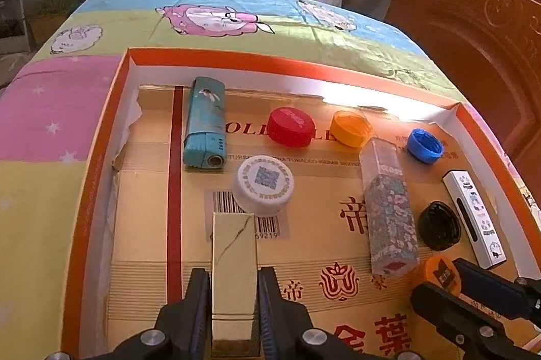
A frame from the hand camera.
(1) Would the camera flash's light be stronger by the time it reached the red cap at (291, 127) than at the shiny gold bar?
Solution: No
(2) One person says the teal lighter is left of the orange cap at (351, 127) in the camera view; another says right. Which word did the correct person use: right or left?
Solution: Left
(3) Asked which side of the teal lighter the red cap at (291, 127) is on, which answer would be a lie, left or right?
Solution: Left
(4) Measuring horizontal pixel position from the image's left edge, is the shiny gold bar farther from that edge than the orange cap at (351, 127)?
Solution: No
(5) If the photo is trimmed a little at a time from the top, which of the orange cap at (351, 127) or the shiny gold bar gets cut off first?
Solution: The orange cap
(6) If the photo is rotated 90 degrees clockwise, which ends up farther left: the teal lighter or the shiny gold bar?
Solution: The shiny gold bar
